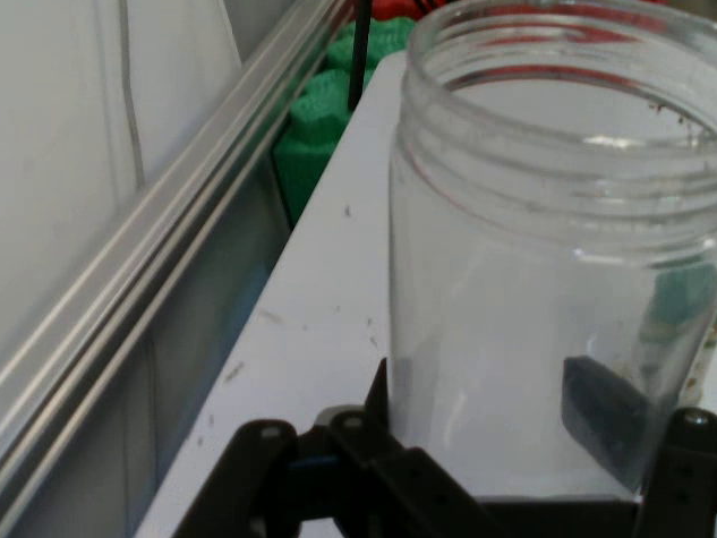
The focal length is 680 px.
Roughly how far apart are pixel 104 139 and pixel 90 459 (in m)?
0.314

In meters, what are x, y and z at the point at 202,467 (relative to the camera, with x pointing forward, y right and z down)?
(0.422, -0.096, 0.122)

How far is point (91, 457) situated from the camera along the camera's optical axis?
2.220 feet

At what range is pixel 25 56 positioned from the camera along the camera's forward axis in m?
0.578

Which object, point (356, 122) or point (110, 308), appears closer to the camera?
point (110, 308)

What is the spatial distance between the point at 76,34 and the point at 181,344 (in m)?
0.361

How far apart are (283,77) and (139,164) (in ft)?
0.799

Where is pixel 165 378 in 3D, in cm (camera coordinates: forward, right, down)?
(79.5, -22.2, 12.7)

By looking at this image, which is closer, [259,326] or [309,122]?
[259,326]

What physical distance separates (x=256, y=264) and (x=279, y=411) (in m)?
0.566

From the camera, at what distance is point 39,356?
1.754ft

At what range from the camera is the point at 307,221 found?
594 millimetres

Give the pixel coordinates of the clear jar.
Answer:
(540, 271)

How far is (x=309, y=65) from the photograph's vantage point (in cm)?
95.0

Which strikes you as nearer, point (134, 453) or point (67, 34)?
point (67, 34)

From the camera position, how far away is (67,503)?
64.7 cm

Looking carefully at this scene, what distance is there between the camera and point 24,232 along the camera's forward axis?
58.8 centimetres

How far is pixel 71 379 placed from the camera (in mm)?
525
